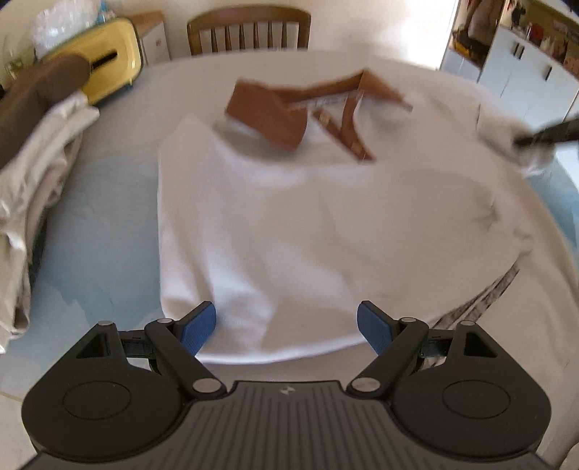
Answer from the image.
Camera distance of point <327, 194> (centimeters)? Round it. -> Its depth is about 22 centimeters.
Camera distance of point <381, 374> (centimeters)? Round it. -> Its depth is about 6 centimeters.
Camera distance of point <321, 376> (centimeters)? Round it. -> Its depth is about 16 centimeters.
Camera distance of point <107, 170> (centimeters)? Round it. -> Its depth is about 25 centimeters.
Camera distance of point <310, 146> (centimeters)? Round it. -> Its depth is about 27 centimeters.
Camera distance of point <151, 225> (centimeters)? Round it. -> Its depth is about 22 centimeters.
